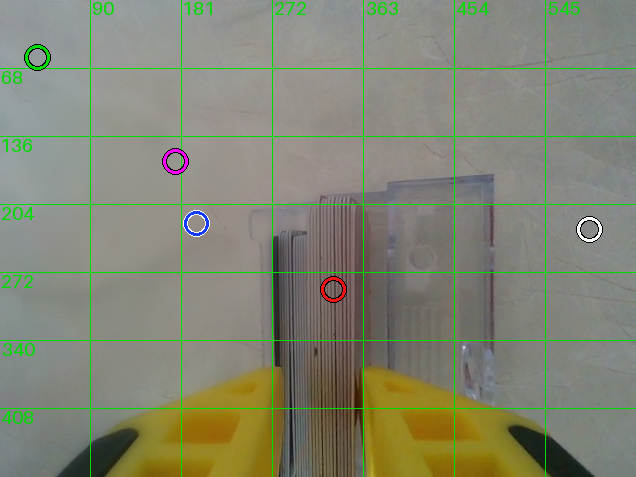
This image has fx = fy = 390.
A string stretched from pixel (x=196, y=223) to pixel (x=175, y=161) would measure 40 mm.
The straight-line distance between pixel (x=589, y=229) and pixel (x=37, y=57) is 345 mm.
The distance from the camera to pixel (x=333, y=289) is 95 mm.
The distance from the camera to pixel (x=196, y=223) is 225 mm.
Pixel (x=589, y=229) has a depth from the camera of 160 mm.
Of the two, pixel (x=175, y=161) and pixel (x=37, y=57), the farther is pixel (x=37, y=57).
